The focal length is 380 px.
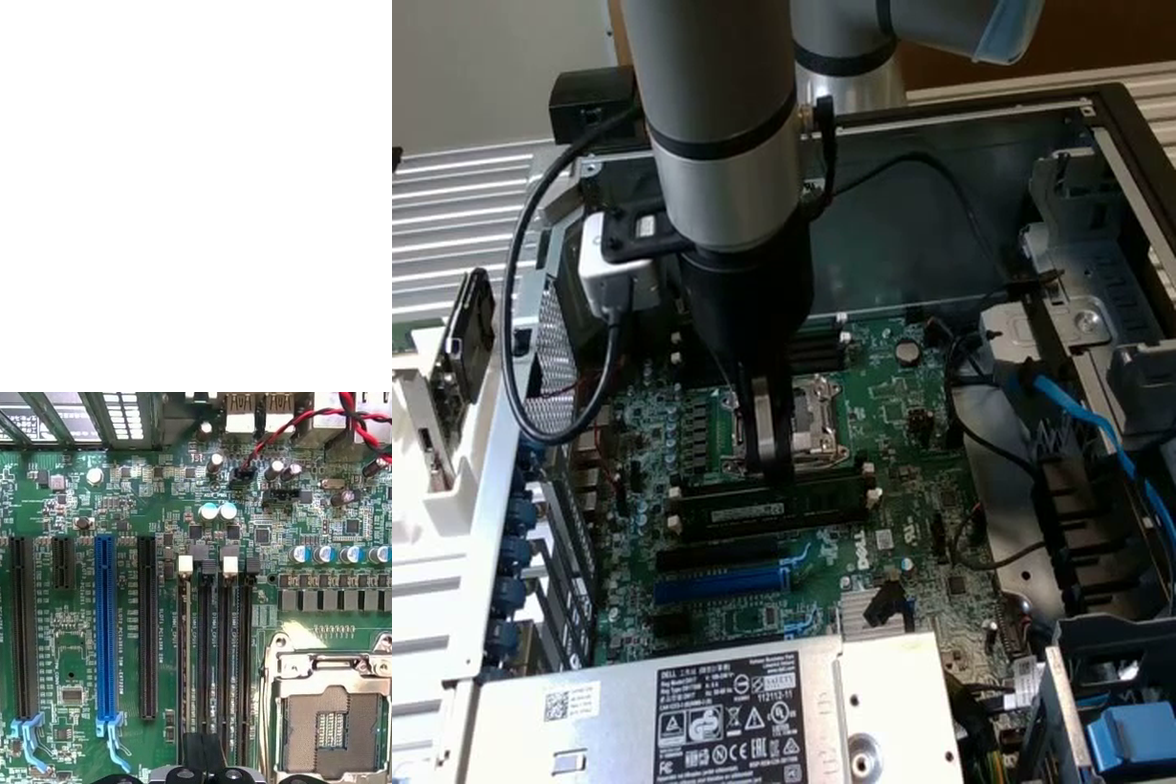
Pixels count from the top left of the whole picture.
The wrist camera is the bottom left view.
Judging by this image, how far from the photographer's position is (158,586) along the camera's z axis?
190mm

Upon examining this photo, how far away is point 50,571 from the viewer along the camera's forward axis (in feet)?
0.609

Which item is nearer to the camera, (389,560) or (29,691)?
(29,691)

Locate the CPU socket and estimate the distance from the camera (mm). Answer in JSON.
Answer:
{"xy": [333, 714], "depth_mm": 200}

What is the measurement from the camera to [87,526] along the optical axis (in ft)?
0.605

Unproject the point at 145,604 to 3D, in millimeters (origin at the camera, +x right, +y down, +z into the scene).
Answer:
(-25, 8, 184)

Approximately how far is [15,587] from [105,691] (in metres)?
0.067

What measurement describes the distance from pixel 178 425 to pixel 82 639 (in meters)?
0.117

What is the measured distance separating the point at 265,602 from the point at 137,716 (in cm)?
8.9

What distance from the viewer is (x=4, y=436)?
17.1 cm

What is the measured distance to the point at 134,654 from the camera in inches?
7.52

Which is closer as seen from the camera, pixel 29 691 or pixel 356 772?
pixel 29 691

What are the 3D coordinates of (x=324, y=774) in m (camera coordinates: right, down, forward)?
(0.068, 0.099, 0.199)

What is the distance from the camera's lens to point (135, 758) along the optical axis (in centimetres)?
19.3

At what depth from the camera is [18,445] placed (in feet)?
0.584

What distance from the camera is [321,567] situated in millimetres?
197

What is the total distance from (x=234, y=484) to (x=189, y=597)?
0.197 feet
